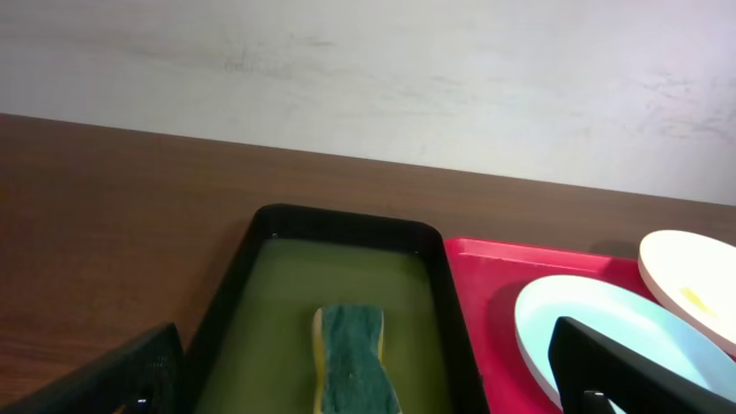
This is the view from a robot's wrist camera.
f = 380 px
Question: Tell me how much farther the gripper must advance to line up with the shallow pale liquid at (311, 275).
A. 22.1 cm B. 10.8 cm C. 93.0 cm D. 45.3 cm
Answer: A

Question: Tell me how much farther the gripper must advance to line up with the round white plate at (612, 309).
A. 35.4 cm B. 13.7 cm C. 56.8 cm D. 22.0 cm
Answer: D

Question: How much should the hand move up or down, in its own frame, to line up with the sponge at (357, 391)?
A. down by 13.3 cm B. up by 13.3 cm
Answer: A

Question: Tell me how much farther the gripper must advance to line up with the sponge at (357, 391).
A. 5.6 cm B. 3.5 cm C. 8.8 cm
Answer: C

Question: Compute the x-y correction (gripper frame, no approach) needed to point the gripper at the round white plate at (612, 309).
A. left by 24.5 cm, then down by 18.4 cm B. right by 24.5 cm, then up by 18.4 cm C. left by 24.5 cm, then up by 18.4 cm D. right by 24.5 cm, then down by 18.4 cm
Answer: D

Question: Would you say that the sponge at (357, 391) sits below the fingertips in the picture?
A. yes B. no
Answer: A

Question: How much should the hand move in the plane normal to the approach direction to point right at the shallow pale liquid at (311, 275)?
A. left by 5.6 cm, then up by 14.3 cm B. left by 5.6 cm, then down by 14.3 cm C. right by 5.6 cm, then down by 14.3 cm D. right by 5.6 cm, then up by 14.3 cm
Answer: B

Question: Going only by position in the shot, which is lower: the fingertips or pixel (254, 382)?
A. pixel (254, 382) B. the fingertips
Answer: A

